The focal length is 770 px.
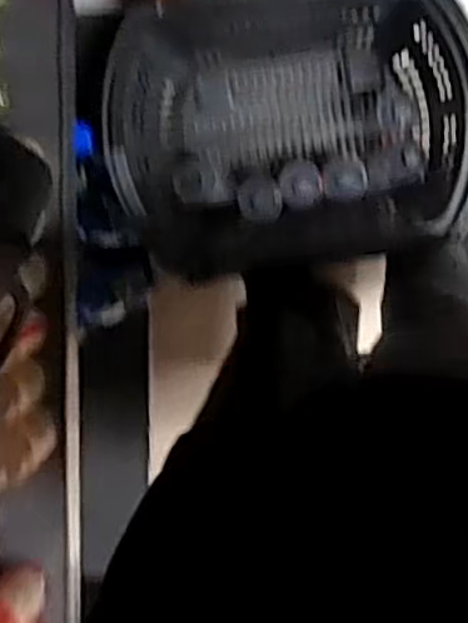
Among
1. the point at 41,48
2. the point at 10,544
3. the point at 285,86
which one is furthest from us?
the point at 285,86

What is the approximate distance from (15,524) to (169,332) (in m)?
0.344

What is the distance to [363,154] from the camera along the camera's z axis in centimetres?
127.8

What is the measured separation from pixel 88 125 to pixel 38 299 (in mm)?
229

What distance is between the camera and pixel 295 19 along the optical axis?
1189 millimetres

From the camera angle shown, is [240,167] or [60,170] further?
[240,167]

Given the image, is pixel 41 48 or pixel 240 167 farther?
pixel 240 167

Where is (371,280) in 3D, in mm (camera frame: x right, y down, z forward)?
(233, -52, 1308)

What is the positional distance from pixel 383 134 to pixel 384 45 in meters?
0.148

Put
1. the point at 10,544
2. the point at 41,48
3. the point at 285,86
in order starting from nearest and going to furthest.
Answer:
the point at 41,48 → the point at 10,544 → the point at 285,86

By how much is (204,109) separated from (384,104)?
30.8 centimetres

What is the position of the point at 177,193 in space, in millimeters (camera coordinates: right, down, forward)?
(-86, -180, 1176)

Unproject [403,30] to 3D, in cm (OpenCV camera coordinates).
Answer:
(24.3, -40.5, 105.5)

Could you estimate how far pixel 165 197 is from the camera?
1.161 metres

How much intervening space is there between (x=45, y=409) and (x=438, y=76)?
0.668m

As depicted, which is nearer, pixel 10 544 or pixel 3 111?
pixel 3 111

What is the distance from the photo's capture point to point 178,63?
1173 mm

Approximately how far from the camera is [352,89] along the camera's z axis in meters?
1.254

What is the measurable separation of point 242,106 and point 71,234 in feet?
1.510

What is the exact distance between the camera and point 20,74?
946 millimetres

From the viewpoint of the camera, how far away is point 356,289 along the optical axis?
1.321 meters

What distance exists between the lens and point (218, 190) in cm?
115.7

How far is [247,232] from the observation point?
1.239 meters
